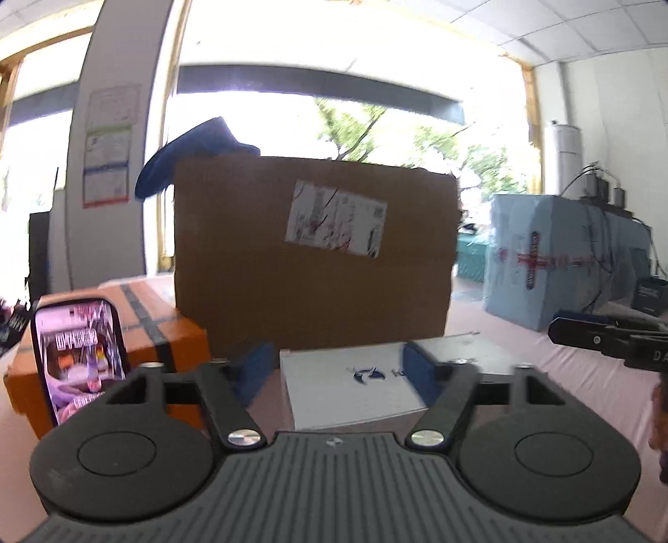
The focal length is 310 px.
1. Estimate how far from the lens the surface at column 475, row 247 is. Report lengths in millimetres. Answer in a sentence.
The surface at column 475, row 247 has a depth from the camera of 1024 millimetres.
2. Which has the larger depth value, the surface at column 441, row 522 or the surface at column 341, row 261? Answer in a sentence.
In this photo, of the surface at column 441, row 522 and the surface at column 341, row 261, the more distant one is the surface at column 341, row 261.
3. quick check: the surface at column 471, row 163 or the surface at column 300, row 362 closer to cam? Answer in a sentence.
Of the surface at column 300, row 362 and the surface at column 471, row 163, the one nearer the lens is the surface at column 300, row 362.
